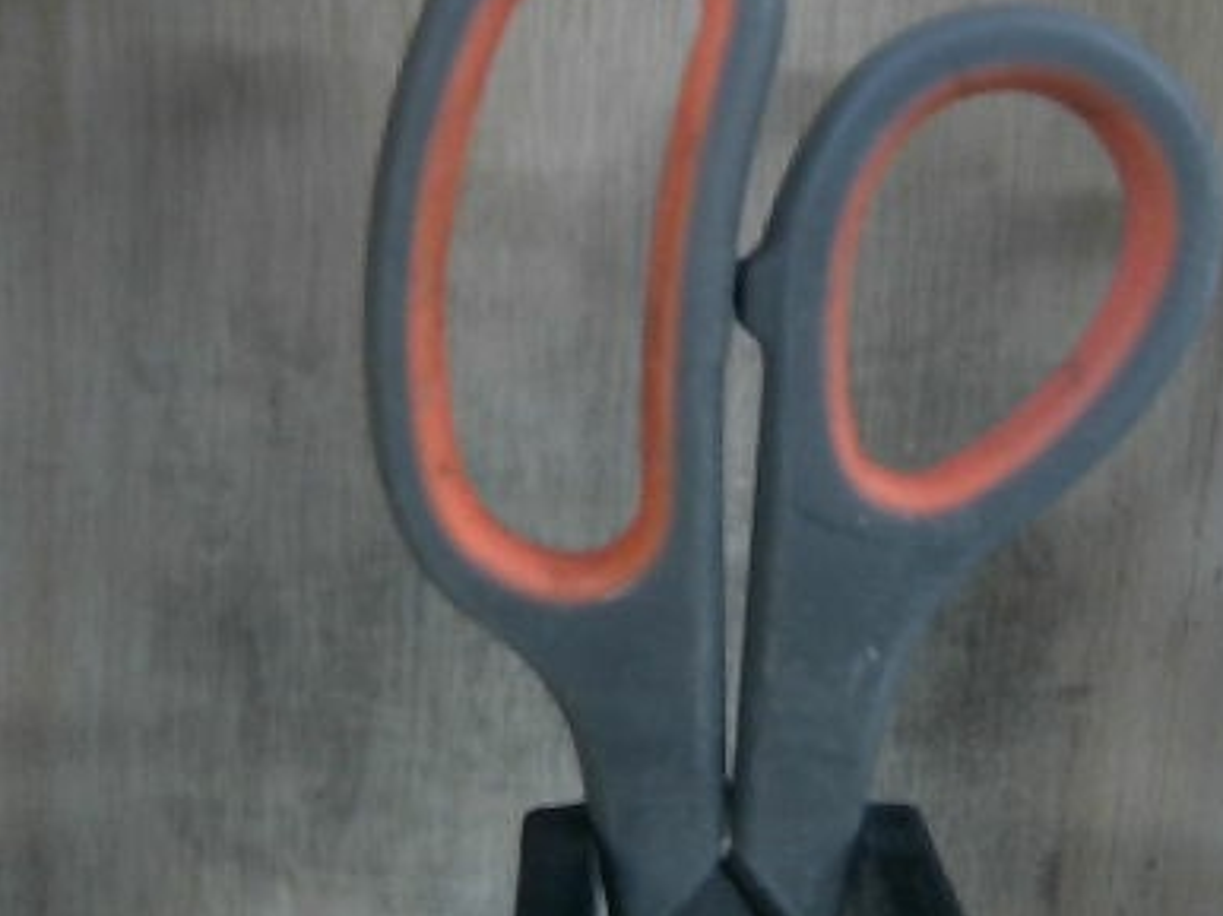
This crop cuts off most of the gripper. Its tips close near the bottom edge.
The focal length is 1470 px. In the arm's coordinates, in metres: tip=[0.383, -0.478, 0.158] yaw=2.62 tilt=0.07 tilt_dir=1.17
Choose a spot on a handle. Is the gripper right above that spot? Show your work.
Handle: at (616, 622)
Where the gripper would land: (721, 902)
Error right in the image ~ -0.011 m
Error up in the image ~ 0.039 m
Image right, in the arm's axes = (cos(yaw), sin(yaw)) = (cos(2.62), sin(2.62)) = (-0.867, 0.498)
Image up, in the arm's axes = (-sin(yaw), cos(yaw)) = (-0.498, -0.867)
Move = error right * image right + error up * image up = -0.011 * (-0.867, 0.498) + 0.039 * (-0.498, -0.867) = (-0.010, -0.039) m
New position = tip + move = (0.383, -0.478) + (-0.010, -0.039) = (0.373, -0.517) m
Length of the move = sqrt((-0.010)**2 + (-0.039)**2) = 0.040 m
Lined up (within 0.02 m)? 0.040 >= 0.02, so no
